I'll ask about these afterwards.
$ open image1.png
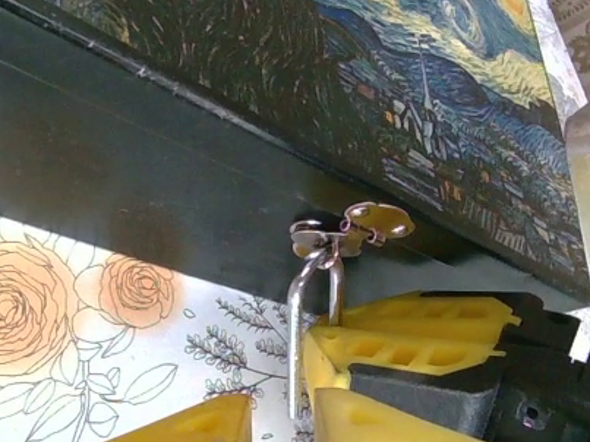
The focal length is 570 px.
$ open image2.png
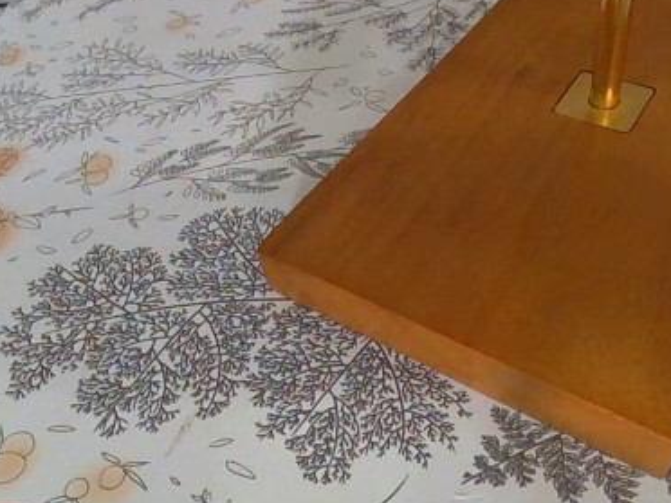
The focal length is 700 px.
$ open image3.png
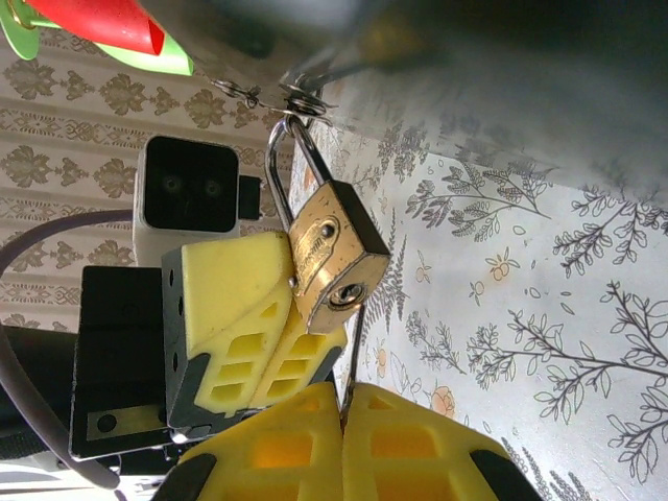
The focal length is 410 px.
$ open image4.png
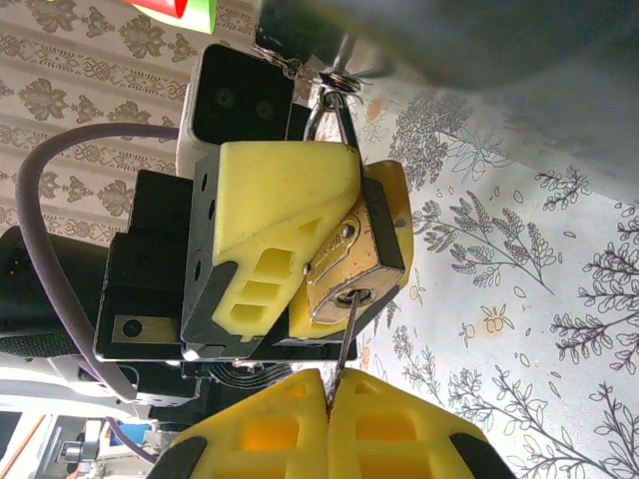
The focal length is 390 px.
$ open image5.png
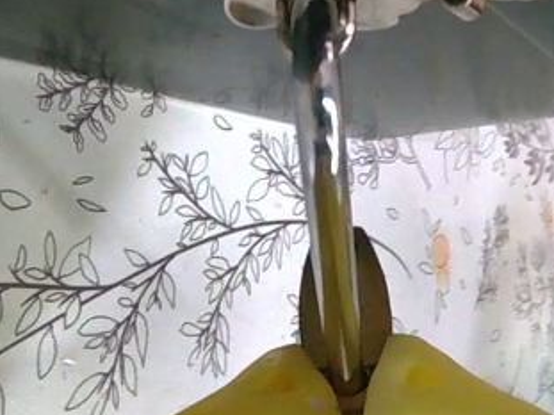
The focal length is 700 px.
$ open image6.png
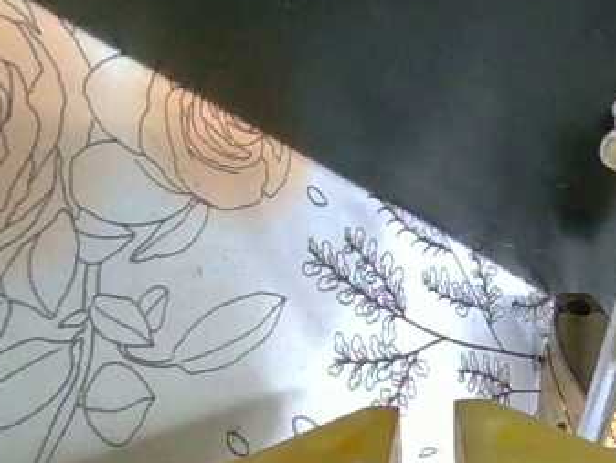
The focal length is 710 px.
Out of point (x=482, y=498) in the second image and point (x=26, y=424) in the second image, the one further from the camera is point (x=26, y=424) in the second image.
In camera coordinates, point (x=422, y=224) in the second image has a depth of 19.9 cm.
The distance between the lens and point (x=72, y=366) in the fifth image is 11.6 cm.
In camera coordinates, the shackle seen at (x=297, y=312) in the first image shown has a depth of 17.6 cm.
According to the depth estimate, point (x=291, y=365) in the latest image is 11.2 cm from the camera.
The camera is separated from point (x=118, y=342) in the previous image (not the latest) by 12.3 cm.
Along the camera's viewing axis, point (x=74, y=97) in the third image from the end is 66.1 cm out.
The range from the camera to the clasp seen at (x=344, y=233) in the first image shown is 15.9 cm.
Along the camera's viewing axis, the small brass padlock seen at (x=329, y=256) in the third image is 9.3 cm out.
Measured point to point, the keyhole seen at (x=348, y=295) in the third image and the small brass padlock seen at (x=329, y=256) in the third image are 1.1 cm apart.
